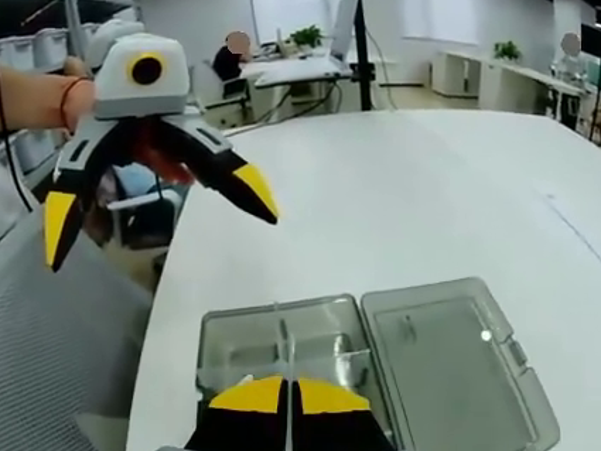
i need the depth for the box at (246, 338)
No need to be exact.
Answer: Around 22 centimeters
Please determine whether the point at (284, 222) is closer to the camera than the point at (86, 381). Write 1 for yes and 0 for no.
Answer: 0
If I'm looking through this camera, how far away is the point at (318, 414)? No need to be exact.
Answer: Around 8 centimeters
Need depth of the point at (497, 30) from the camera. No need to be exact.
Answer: Around 363 centimeters
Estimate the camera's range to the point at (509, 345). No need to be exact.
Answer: Around 17 centimeters
